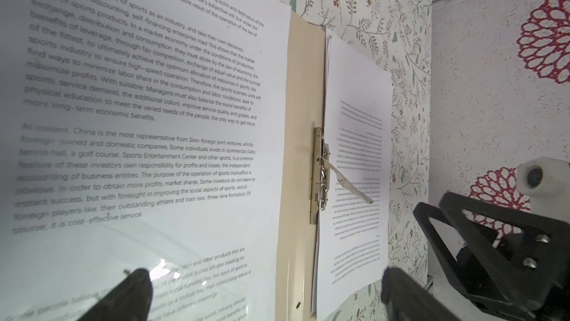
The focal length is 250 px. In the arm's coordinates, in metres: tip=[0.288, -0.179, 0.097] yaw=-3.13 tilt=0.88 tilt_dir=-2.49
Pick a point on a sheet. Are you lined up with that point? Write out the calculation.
Sheet: pixel (113, 46)
Going straight down, the gripper lands at: (167, 226)
Error right in the picture ≈ -0.032 m
Error up in the picture ≈ 0.102 m
Picture right, in the arm's axes = (cos(yaw), sin(yaw)) = (cos(-3.13), sin(-3.13)) = (-1.000, -0.012)
Picture up, in the arm's axes = (-sin(yaw), cos(yaw)) = (0.012, -1.000)
Move = error right * picture right + error up * picture up = -0.032 * (-1.000, -0.012) + 0.102 * (0.012, -1.000) = (0.033, -0.102) m
Goal = tip + move = (0.288, -0.179) + (0.033, -0.102) = (0.321, -0.281) m
Distance to move = sqrt(0.033^2 + (-0.102)^2) = 0.107 m
Lined up (within 0.02 m)? 0.107 >= 0.02, so no
